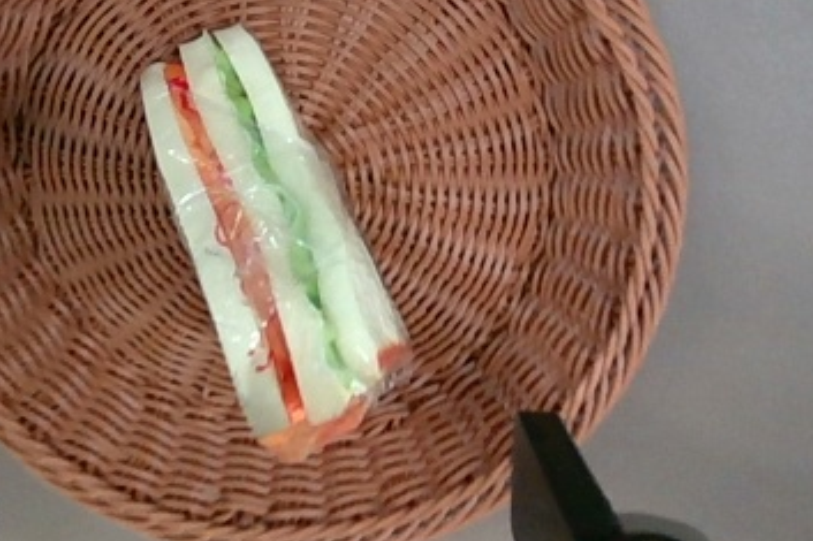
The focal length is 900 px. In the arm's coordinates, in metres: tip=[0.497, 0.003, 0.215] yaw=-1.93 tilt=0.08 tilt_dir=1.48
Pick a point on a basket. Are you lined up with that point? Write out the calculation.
Basket: pixel (549, 58)
Spot straight below the gripper: (311, 234)
Offset right in the picture ≈ 0.086 m
Offset up in the picture ≈ 0.048 m
Picture right, in the arm's axes = (cos(yaw), sin(yaw)) = (cos(-1.93), sin(-1.93)) = (-0.352, -0.936)
Picture up, in the arm's axes = (-sin(yaw), cos(yaw)) = (0.936, -0.352)
Move = offset right * picture right + offset up * picture up = 0.086 * (-0.352, -0.936) + 0.048 * (0.936, -0.352) = (0.015, -0.097) m
Goal = tip + move = (0.497, 0.003) + (0.015, -0.097) = (0.512, -0.094) m
Length of the move = sqrt(0.015^2 + (-0.097)^2) = 0.098 m
Lined up (within 0.02 m)? 0.098 >= 0.02, so no
